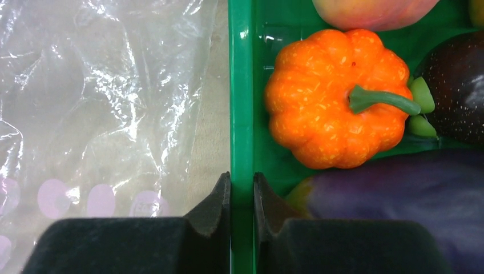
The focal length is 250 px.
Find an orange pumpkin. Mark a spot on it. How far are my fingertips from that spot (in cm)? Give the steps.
Where the fingertips would meet: at (243, 184), depth ≈ 14.8 cm
Orange pumpkin: at (334, 97), depth ≈ 12.8 cm
Forward = object depth − fingertip depth = 12.8 − 14.8 = -2.0 cm
Right of the fingertips ≈ 4.7 cm
Down from the fingertips ≈ -4.8 cm
Total distance = √(forward² + right² + down²) = √((-2.0)² + 4.7² + (-4.8)²) = 7.0 cm
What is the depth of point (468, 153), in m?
0.13
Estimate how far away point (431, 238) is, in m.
0.03
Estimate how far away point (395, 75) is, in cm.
12.7
